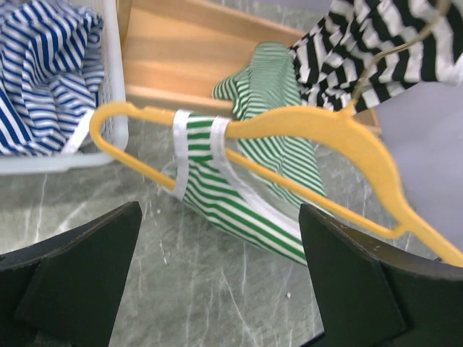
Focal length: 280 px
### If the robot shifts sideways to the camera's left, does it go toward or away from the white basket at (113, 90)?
toward

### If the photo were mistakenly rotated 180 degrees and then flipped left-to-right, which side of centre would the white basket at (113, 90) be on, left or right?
left

